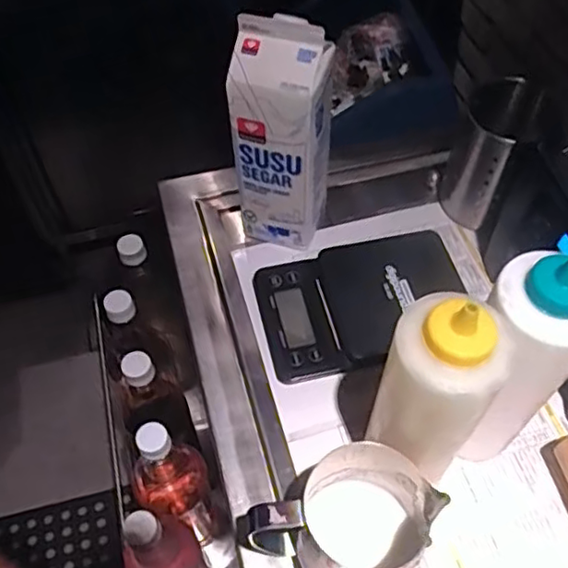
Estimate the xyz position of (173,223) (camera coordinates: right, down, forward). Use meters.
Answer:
(-0.120, -0.066, 0.685)

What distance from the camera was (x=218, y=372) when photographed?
1.868 ft

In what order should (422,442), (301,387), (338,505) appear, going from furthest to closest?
(301,387) → (338,505) → (422,442)

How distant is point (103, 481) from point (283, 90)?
3.784 feet

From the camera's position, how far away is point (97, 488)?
1393mm

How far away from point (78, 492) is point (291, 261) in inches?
39.72

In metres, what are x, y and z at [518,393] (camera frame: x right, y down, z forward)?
(0.156, 0.073, 0.418)

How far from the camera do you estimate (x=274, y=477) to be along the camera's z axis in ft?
1.71

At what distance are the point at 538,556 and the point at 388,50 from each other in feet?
3.15

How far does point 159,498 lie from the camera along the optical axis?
0.77 meters

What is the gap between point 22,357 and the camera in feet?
5.26

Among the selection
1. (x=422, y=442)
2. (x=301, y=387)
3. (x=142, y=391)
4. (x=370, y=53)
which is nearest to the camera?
(x=422, y=442)

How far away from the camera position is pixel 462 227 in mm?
674

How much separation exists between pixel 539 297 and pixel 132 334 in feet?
1.76

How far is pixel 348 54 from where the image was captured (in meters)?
1.17

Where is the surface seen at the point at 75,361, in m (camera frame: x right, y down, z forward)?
(-0.530, 0.198, 1.582)

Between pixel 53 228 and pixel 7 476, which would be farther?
pixel 53 228

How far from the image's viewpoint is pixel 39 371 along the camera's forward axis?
1.57 m

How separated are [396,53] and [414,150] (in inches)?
21.01

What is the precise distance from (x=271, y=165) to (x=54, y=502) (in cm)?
112.6

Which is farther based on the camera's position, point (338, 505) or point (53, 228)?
point (53, 228)

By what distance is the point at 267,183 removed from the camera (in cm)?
58.8
